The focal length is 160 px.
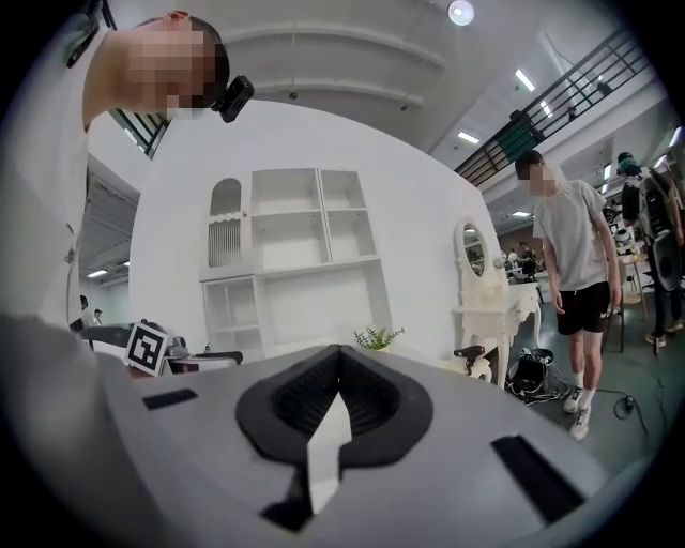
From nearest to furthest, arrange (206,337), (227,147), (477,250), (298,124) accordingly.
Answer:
(206,337), (227,147), (298,124), (477,250)

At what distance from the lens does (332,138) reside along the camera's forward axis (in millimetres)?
1311

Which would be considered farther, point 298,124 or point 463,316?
point 298,124

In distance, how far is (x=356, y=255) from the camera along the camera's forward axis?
116.8 cm

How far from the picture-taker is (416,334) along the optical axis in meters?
1.155

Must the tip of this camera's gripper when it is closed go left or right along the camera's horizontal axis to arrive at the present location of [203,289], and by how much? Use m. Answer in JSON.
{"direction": "left", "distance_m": 0.689}

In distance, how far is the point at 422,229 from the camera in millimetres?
1329

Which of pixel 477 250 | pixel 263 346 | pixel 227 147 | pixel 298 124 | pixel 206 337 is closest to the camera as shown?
pixel 263 346

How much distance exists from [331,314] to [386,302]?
38.4 cm

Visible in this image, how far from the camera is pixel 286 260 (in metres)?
1.037

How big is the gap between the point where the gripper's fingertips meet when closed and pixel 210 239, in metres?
0.933

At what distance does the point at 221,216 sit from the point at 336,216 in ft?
2.215

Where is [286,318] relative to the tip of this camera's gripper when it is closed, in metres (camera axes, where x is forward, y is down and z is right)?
(0.889, 0.271, -0.358)

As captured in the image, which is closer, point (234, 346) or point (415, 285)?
point (234, 346)

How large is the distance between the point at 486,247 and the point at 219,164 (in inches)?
108.05

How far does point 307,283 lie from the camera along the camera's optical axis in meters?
1.067

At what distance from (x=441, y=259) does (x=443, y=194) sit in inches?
30.19

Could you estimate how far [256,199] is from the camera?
3.054 feet

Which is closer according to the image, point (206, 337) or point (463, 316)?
point (206, 337)

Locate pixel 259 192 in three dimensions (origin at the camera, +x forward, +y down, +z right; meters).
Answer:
(1.017, -0.545, -0.591)

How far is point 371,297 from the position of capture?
3.613 feet

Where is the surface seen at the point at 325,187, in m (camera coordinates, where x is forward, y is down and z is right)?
(1.133, -0.604, -0.125)

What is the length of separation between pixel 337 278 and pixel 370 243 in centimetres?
33.6

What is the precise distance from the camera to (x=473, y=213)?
1569mm

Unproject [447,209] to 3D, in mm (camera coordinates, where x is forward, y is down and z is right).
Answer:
(1464, -620, 1099)

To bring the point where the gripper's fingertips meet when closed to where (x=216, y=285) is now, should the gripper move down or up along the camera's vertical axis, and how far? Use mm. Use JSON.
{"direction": "down", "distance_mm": 39}

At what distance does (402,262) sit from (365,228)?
1.440ft
